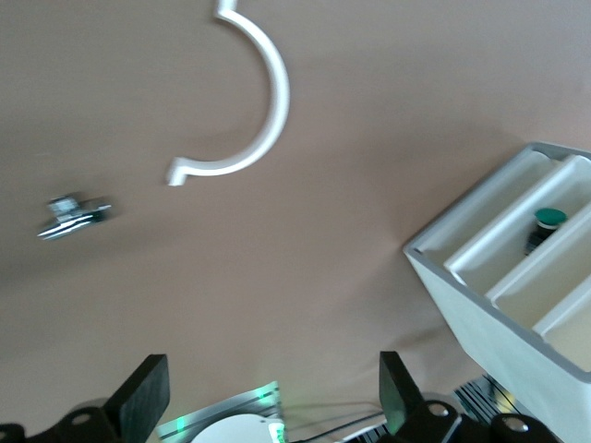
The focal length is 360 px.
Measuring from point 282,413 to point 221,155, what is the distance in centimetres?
47.9

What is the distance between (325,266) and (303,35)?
303 millimetres

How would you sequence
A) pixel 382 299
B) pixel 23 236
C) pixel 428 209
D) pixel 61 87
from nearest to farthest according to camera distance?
pixel 61 87
pixel 23 236
pixel 428 209
pixel 382 299

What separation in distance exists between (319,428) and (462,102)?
0.635m

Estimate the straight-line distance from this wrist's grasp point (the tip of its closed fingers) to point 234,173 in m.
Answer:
0.286

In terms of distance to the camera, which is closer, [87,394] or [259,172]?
[259,172]

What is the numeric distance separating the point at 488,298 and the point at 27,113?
0.534 metres

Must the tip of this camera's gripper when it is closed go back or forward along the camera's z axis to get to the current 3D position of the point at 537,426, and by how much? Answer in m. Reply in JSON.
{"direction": "back", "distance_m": 0.071}

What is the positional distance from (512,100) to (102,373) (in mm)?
689

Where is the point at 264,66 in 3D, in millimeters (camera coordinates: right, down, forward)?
(-36, -168, 377)

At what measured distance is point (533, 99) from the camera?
0.538 m

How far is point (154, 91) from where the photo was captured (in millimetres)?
348

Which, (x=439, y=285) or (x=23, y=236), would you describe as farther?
(x=439, y=285)

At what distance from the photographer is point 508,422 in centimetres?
9.6

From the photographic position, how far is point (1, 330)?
391 mm

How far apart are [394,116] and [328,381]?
46.7 cm

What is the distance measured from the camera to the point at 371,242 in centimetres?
54.0

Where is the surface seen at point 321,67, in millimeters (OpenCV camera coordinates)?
(26, -177, 400)

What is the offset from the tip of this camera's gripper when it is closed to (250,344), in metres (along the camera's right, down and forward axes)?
(-0.061, 0.117, 0.373)

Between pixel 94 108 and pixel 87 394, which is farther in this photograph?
pixel 87 394

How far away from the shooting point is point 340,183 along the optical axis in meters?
0.474

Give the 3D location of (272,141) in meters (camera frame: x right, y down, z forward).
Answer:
(-0.030, -0.097, 0.415)

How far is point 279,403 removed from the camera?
2.043 feet

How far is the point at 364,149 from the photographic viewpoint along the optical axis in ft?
1.530

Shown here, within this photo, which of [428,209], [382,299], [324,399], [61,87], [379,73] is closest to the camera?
[61,87]

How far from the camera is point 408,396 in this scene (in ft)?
0.377

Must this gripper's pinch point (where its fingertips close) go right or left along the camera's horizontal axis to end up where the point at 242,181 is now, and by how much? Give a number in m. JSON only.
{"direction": "left", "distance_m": 0.056}
